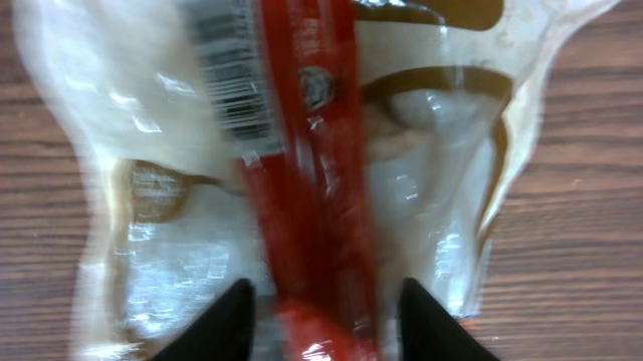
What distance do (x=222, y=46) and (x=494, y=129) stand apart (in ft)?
0.290

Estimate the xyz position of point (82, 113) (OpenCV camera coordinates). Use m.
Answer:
(-0.078, -0.022, 0.105)

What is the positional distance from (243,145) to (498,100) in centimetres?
8.1

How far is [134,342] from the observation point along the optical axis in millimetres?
129

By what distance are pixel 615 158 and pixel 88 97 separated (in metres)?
0.175

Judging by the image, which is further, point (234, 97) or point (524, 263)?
point (524, 263)

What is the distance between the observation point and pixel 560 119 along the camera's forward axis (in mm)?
105

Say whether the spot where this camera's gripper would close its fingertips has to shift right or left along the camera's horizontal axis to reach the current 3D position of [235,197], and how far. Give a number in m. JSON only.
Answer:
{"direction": "left", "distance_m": 0.028}

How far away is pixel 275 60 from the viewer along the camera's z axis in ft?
0.300

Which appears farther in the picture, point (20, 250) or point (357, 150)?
point (20, 250)

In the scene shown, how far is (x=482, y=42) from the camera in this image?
97mm

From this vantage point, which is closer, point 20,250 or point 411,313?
point 411,313

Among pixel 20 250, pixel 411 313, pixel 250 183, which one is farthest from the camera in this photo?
pixel 20 250

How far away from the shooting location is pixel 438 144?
0.348 ft

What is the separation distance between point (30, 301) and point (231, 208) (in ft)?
0.325

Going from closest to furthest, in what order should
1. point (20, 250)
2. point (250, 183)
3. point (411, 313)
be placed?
point (411, 313)
point (250, 183)
point (20, 250)

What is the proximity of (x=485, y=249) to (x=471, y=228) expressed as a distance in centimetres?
1.2

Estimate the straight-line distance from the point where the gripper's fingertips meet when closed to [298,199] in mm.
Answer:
29

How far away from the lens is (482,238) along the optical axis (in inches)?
4.73

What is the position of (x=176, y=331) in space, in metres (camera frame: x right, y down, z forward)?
(-0.057, 0.059, 0.126)

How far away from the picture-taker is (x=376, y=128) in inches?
4.11

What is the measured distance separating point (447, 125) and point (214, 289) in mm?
100

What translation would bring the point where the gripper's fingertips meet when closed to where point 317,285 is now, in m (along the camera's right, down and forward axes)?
(0.000, -0.002, 0.004)

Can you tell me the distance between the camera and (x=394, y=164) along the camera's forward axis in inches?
4.23

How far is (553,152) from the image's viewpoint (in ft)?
0.358

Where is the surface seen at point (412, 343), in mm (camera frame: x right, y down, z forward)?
(22, 40, 81)

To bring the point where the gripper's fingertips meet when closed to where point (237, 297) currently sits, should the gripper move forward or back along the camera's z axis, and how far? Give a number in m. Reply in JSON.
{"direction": "back", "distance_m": 0.017}
